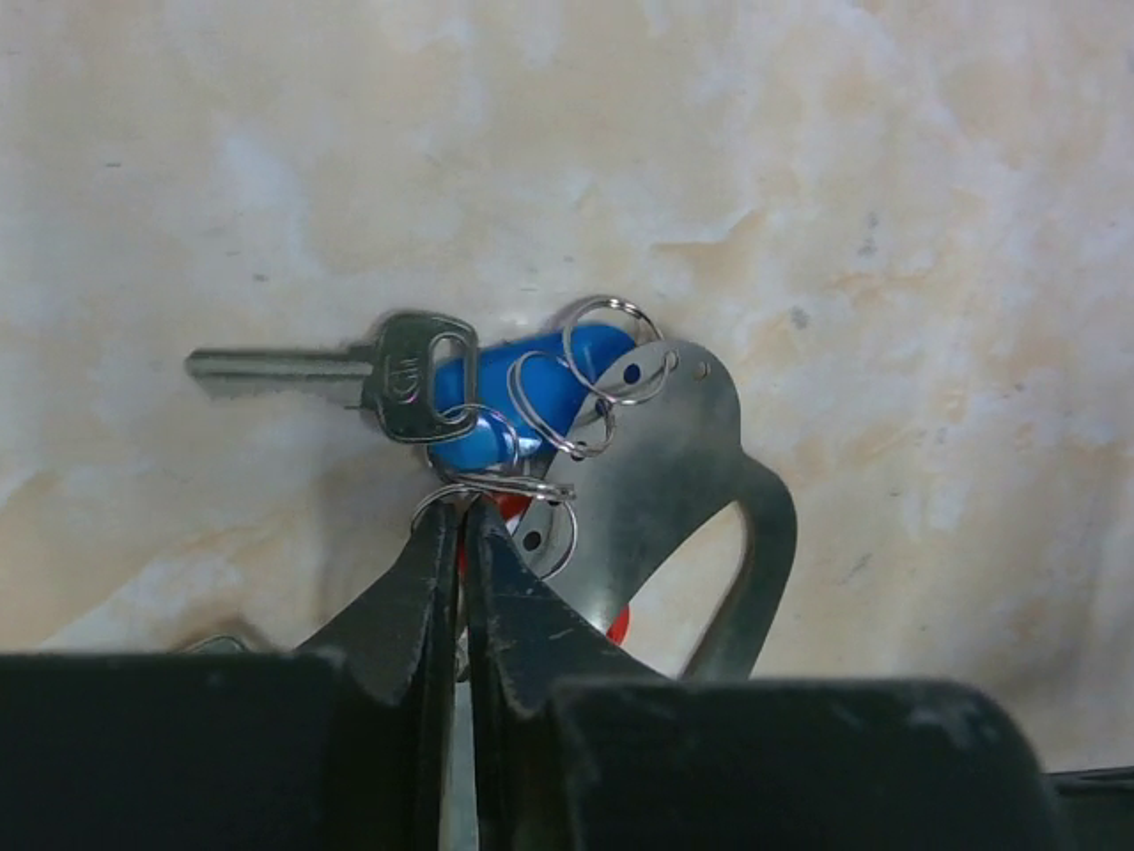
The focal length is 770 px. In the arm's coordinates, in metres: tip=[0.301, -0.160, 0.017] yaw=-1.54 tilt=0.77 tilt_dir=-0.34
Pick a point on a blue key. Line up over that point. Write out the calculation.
Blue key: pixel (598, 341)
Going straight down, the gripper lands at: (452, 516)
Error right in the image ≈ 0.030 m
Error up in the image ≈ 0.035 m
Image right, in the arm's axes = (cos(yaw), sin(yaw)) = (cos(-1.54), sin(-1.54)) = (0.031, -1.000)
Image up, in the arm's axes = (-sin(yaw), cos(yaw)) = (1.000, 0.031)
Move = error right × image right + error up × image up = 0.030 × (0.031, -1.000) + 0.035 × (1.000, 0.031) = (0.036, -0.029) m
Target = tip + move = (0.301, -0.160) + (0.036, -0.029) = (0.337, -0.189) m
Distance to move = √(0.036² + (-0.029)²) = 0.046 m
Lined up before the move (within 0.02 m)? 0.046 ≥ 0.02, so no
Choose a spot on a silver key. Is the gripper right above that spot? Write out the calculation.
Silver key: pixel (374, 376)
Going straight down, the gripper lands at: (452, 516)
Error right in the image ≈ -0.016 m
Error up in the image ≈ 0.030 m
Image right, in the arm's axes = (cos(yaw), sin(yaw)) = (cos(-1.54), sin(-1.54)) = (0.031, -1.000)
Image up, in the arm's axes = (-sin(yaw), cos(yaw)) = (1.000, 0.031)
Move = error right × image right + error up × image up = -0.016 × (0.031, -1.000) + 0.030 × (1.000, 0.031) = (0.030, 0.017) m
Target = tip + move = (0.301, -0.160) + (0.030, 0.017) = (0.331, -0.143) m
Distance to move = √(0.030² + 0.017²) = 0.034 m
Lined up (within 0.02 m)? 0.034 ≥ 0.02, so no
